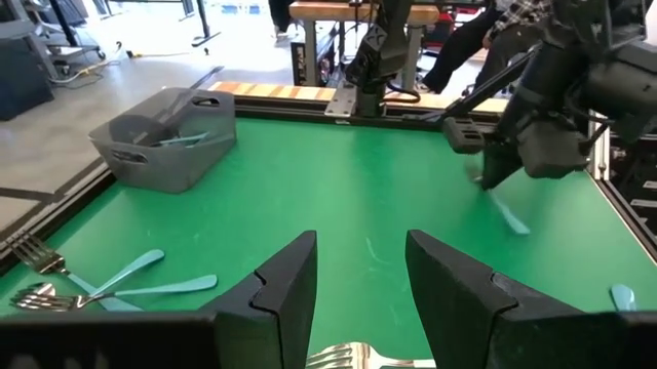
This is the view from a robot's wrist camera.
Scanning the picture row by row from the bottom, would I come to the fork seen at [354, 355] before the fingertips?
Yes.
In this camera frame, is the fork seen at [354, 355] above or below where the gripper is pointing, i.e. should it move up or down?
Nudge it down.
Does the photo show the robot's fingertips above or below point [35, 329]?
In the photo, the robot's fingertips are above point [35, 329].
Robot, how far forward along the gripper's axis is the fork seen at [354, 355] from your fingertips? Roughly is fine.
12 centimetres along the approach axis.
